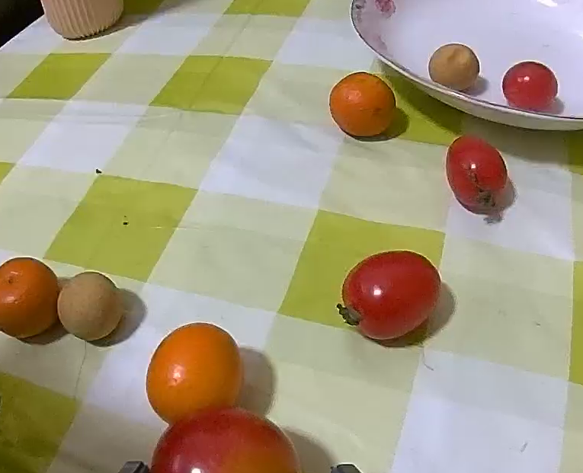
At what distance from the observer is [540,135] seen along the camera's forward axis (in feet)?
0.891

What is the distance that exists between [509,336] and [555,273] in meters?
0.039

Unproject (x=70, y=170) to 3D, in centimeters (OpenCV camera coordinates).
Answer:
(-11.3, -3.7, 27.9)

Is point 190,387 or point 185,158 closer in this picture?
point 190,387

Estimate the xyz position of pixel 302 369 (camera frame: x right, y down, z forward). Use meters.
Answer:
(0.004, 0.047, 0.198)

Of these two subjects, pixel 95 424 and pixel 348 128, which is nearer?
pixel 95 424

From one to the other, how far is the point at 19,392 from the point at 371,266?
14.0cm

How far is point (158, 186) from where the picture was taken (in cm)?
26.5

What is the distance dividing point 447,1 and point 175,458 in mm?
330

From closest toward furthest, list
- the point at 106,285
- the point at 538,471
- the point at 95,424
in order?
1. the point at 538,471
2. the point at 95,424
3. the point at 106,285

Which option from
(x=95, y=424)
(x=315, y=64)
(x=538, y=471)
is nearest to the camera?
(x=538, y=471)

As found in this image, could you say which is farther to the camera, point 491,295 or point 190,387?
point 491,295

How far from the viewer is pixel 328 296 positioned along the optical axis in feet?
0.714

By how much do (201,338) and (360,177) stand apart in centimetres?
11.9

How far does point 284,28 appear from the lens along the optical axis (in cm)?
35.6

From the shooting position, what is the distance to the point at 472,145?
0.237 meters

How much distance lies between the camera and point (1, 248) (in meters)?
0.246

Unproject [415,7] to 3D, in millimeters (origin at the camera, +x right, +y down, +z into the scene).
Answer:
(80, -148, 338)

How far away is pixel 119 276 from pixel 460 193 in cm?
14.9

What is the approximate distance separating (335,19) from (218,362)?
0.269 metres

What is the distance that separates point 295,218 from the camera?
0.806 feet

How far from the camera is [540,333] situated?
0.199m

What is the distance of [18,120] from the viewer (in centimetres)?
31.7
